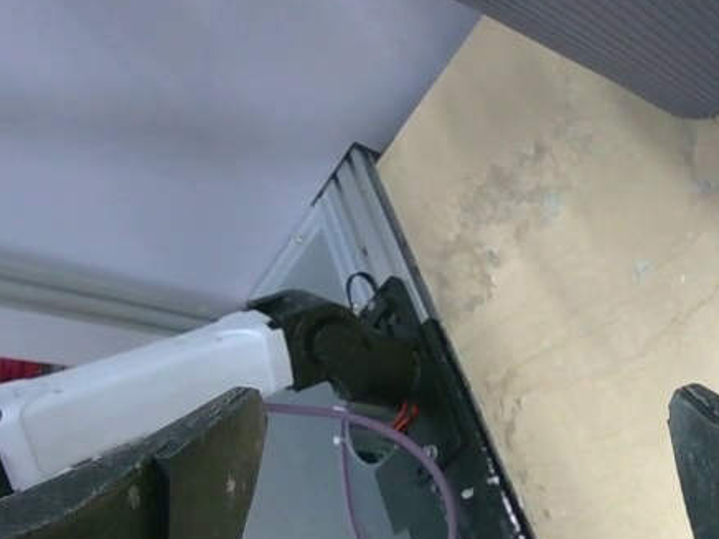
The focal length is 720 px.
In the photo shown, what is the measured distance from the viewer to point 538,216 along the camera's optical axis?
0.569 meters

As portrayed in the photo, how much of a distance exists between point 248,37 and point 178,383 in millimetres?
363

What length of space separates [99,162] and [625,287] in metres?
0.549

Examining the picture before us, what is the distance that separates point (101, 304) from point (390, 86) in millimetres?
416

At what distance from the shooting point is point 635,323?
46.7 centimetres

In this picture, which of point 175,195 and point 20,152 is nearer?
point 20,152

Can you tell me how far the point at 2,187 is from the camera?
773 millimetres

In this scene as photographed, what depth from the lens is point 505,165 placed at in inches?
24.30

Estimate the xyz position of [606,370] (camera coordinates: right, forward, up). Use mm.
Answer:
(173, 478, -70)

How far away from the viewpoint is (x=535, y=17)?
0.366 m

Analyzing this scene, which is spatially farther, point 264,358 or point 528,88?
point 528,88

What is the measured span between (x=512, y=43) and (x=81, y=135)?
424 mm

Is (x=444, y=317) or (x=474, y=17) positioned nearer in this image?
(x=444, y=317)

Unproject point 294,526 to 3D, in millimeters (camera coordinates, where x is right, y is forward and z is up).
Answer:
(-67, 750, -270)

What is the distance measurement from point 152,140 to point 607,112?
462 millimetres

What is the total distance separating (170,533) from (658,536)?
0.395 m

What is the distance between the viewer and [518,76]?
630 mm

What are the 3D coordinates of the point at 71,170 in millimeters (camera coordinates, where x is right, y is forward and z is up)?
(-285, 778, 98)

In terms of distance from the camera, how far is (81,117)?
0.737 metres

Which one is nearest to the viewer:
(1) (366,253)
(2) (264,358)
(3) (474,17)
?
(2) (264,358)

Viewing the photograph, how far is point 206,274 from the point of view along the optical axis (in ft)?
3.023

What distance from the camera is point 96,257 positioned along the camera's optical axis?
86.6cm

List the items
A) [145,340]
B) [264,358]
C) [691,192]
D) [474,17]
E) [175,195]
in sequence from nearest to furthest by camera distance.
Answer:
[691,192] < [264,358] < [474,17] < [175,195] < [145,340]
